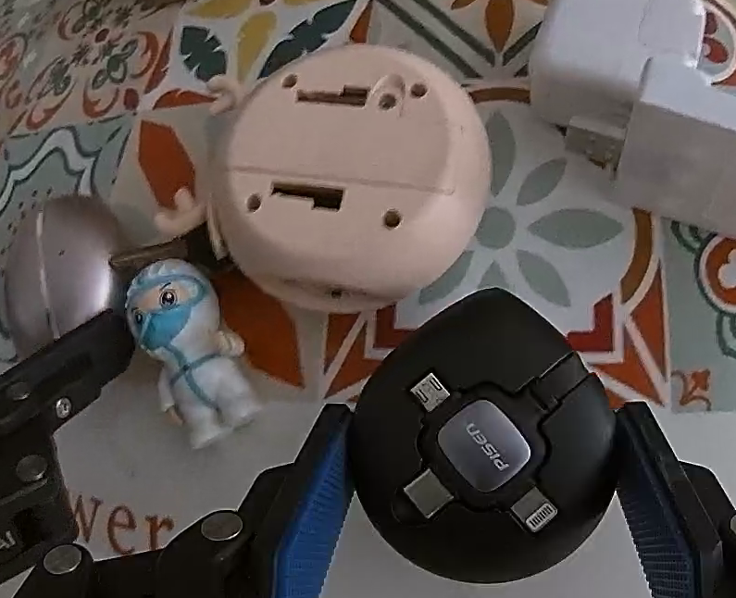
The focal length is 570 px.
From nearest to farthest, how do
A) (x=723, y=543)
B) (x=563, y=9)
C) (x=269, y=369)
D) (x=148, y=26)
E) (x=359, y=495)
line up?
(x=723, y=543), (x=359, y=495), (x=563, y=9), (x=269, y=369), (x=148, y=26)

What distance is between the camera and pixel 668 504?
7.6cm

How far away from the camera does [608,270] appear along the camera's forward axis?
13.9 centimetres

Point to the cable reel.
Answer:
[485, 455]

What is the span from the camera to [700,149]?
102mm

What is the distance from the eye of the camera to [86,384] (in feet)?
0.438

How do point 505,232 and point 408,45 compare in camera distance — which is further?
point 408,45

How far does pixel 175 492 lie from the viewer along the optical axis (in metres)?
0.157

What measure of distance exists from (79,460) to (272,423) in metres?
0.077

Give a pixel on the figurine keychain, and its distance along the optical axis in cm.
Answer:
[190, 355], 14.5 cm

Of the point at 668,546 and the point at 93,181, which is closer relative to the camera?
the point at 668,546

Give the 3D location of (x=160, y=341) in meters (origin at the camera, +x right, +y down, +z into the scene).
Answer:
(-0.055, 0.011, 0.144)

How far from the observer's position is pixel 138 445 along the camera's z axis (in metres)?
0.165

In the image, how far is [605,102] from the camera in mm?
130

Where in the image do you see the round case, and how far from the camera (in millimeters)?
(345, 180), 128 millimeters

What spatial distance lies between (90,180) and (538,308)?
17.2cm

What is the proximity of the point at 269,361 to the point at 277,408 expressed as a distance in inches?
0.53

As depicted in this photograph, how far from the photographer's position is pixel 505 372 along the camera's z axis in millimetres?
104

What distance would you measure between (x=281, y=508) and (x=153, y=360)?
10.1 cm

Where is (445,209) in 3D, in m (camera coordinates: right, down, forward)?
(0.017, -0.020, 0.125)
